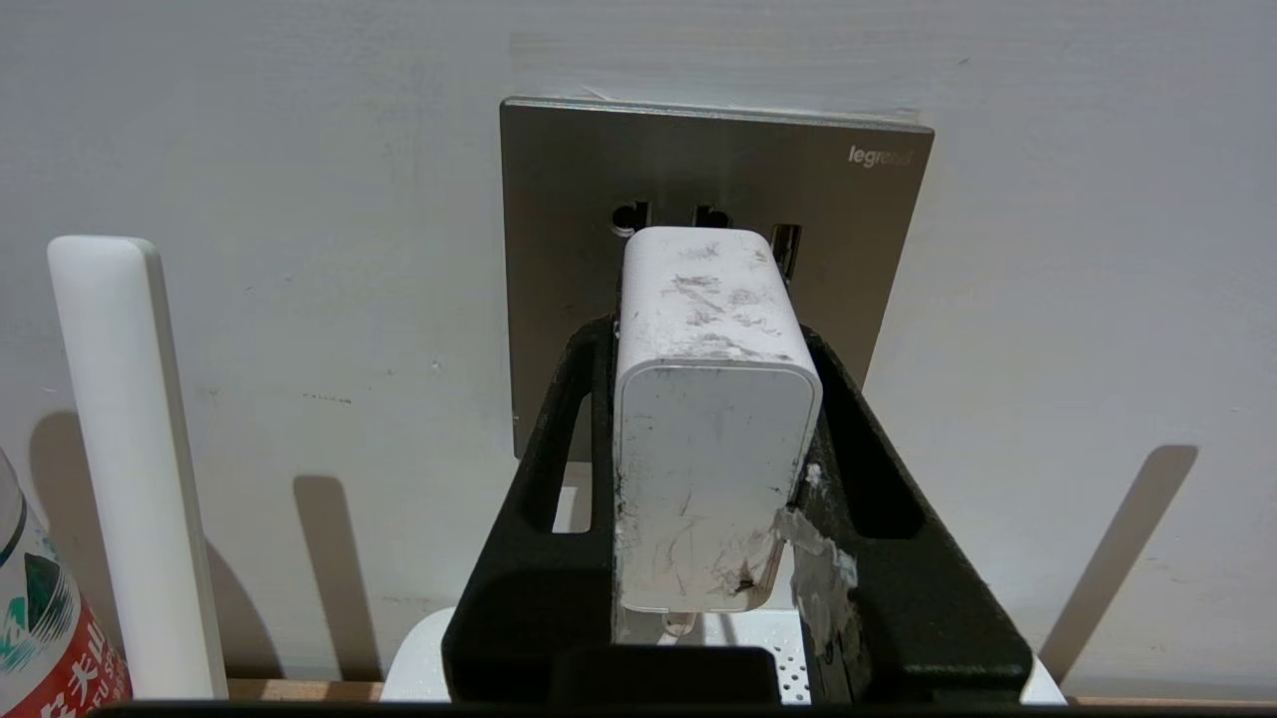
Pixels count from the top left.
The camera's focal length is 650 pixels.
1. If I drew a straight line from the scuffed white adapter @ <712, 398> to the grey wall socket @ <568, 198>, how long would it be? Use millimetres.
59
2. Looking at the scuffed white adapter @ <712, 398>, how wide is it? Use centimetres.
3.1
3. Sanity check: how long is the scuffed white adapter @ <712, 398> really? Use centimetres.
7.2
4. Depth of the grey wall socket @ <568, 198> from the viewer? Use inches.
5.2
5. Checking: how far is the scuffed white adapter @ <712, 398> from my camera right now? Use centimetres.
9.6
